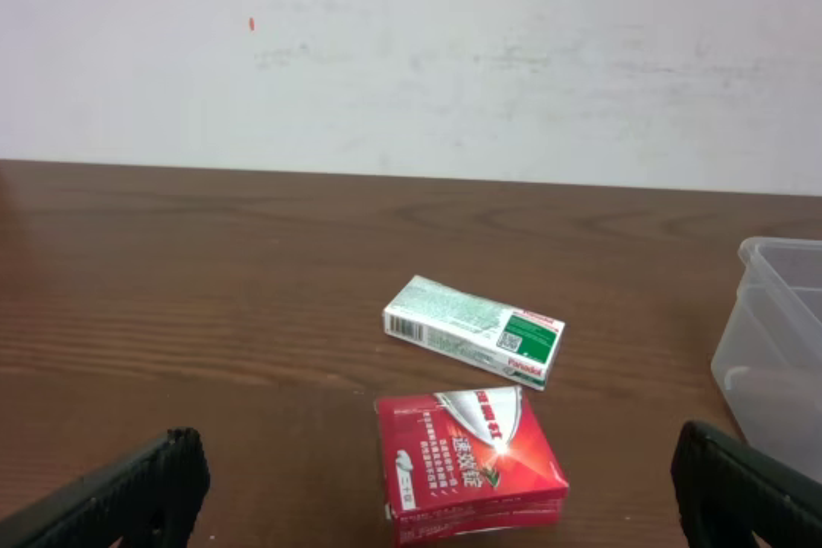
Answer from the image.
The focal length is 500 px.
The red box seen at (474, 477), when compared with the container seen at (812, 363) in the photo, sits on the left.
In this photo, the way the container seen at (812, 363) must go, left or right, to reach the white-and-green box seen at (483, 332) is left.
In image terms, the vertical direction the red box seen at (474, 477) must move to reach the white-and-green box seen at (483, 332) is up.
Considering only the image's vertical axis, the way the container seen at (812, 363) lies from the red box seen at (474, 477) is up.
